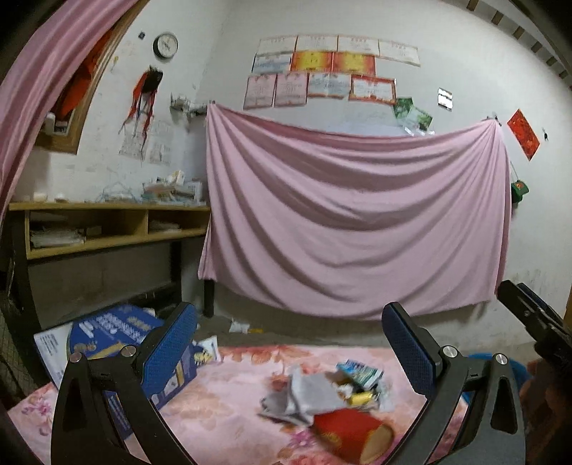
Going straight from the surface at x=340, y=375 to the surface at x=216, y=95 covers 1636 mm.
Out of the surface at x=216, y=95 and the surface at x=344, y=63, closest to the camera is the surface at x=344, y=63.
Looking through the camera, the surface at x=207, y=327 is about 1181 mm away.
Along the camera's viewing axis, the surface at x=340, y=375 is 293 mm out.
